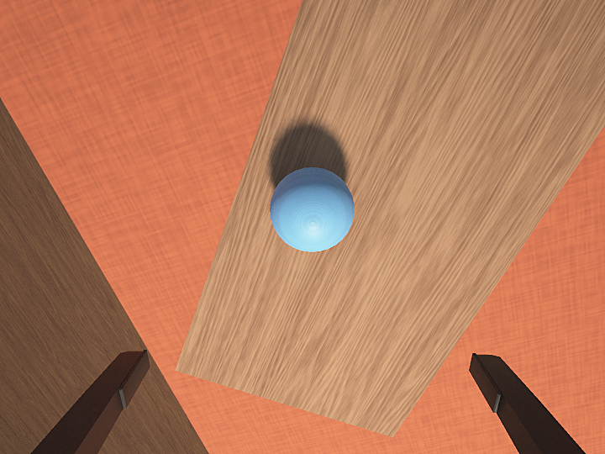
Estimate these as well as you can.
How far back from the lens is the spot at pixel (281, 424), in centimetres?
34.5 centimetres
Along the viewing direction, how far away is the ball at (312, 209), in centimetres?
20.9 centimetres
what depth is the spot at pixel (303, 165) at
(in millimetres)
255 millimetres
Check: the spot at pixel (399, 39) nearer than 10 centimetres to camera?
Nope
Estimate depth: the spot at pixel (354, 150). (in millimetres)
251 millimetres
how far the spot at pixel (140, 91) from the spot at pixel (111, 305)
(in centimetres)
138.4 centimetres
